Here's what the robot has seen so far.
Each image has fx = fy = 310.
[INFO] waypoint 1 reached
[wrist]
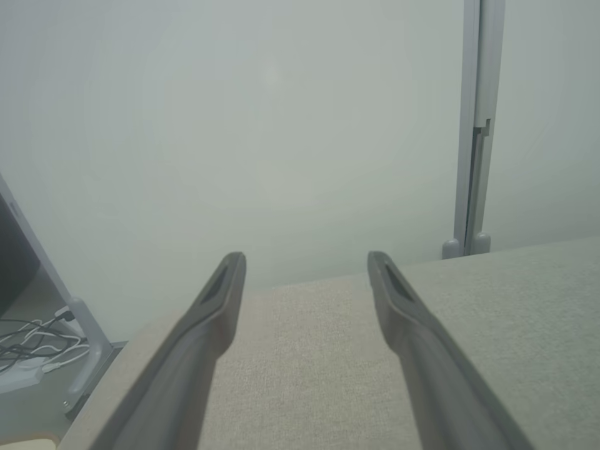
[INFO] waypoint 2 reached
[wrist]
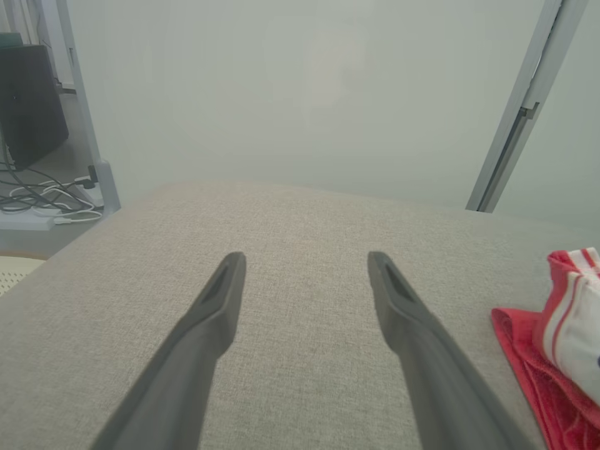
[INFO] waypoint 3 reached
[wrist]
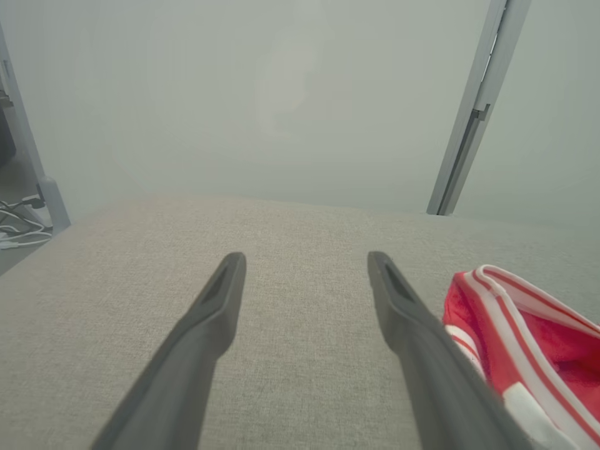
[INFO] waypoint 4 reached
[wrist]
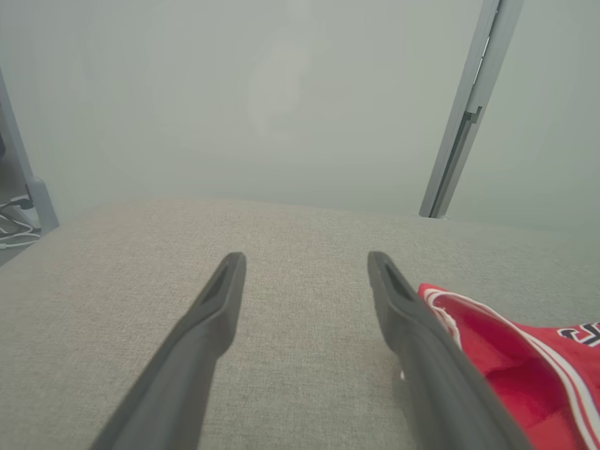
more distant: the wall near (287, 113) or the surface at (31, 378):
The wall near (287, 113).
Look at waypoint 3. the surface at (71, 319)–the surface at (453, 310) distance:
27.5 centimetres.
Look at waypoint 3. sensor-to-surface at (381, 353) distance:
21.5 centimetres.
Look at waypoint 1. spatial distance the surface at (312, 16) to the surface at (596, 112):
58.8 centimetres.
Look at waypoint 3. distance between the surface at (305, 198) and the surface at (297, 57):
29.7 centimetres.
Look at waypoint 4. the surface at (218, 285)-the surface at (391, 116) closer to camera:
The surface at (218, 285).
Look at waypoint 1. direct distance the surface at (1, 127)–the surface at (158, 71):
31.6 centimetres.
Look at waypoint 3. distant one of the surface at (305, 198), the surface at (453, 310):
The surface at (305, 198).
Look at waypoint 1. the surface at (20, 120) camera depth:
54.2 centimetres.
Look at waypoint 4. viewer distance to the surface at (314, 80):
58.5 centimetres.
